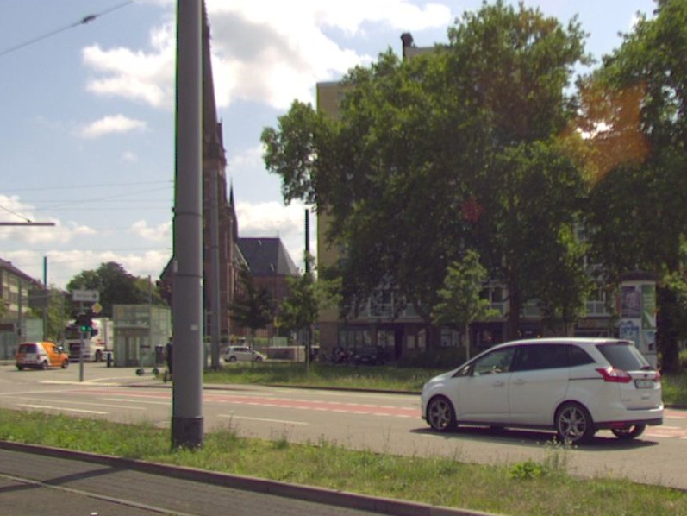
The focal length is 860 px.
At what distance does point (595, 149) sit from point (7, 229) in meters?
27.6

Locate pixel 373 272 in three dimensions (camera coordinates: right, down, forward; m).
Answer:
(2.01, 0.90, 55.23)

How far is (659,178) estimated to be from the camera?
3897cm

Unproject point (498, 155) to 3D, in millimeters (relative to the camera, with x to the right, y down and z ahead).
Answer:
(7981, -5028, 43702)

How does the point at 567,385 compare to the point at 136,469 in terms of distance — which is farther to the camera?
the point at 567,385

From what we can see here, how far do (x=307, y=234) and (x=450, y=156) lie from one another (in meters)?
21.0

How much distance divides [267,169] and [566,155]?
21045 millimetres

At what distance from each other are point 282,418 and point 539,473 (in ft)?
34.0

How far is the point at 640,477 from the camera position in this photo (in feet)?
31.7

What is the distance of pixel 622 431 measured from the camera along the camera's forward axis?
12.2 m

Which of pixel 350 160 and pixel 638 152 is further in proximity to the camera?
pixel 350 160

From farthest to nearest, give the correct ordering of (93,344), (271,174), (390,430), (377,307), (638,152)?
(93,344) > (377,307) > (271,174) > (638,152) > (390,430)

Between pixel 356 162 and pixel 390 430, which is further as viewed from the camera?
pixel 356 162

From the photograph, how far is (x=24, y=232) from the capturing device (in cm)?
3335

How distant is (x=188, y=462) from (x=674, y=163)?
29142mm

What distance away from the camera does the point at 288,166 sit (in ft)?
172

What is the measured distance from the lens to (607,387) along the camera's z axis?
12.5 meters

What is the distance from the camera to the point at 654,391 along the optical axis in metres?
12.0

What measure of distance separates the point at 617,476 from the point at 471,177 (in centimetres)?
3288

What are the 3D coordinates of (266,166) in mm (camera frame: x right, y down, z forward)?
(-4565, -5410, 54302)

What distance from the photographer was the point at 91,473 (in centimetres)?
1063

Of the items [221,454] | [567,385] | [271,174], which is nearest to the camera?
[221,454]

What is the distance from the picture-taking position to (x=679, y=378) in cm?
1220
